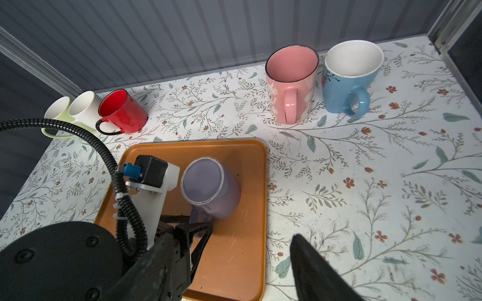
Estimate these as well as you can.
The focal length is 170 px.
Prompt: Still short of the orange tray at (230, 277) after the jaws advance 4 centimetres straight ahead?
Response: yes

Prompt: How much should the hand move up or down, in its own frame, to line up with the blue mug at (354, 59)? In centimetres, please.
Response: 8.3 centimetres up

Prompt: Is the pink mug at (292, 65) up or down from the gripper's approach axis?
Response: up

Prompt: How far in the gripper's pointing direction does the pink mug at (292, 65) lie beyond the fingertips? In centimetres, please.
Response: about 29.8 centimetres

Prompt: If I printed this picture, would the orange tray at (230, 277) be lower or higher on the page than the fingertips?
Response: lower

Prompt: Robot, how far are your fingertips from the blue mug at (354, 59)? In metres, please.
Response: about 0.364 metres

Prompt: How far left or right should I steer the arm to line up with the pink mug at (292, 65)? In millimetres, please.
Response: 121 millimetres to the right

